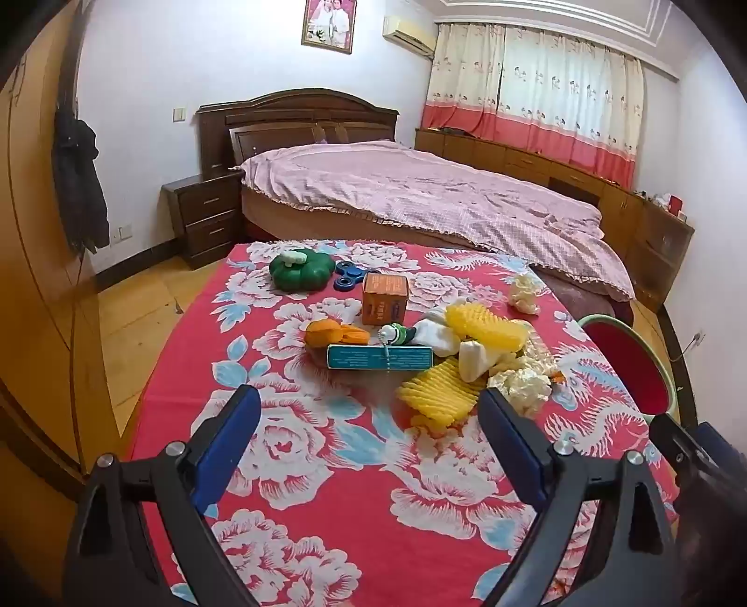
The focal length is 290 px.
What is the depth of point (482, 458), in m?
0.200
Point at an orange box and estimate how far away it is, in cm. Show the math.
Position in the image: (384, 299)
Opposite edges: (362, 299), (408, 299)
Span in the image = 408 - 362 = 46 px
Real span ≈ 5.0 cm
Distance from the camera = focal length · real span / span in the image = 290 · 5.0 / 46 = 31.5 cm
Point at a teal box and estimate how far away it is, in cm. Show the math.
Position in the image: (378, 357)
Opposite edges: (326, 357), (432, 359)
Span in the image = √((432 - 326)² + (359 - 357)²) = 106 px
Real span ≈ 9.0 cm
Distance from the camera = focal length · real span / span in the image = 290 · 9.0 / 106 = 24.6 cm
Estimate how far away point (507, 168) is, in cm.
257.2
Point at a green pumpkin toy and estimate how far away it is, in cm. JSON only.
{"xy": [299, 272], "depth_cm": 37.2}
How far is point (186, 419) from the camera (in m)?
0.206
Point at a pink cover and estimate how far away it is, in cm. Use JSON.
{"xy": [419, 196], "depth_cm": 102.0}
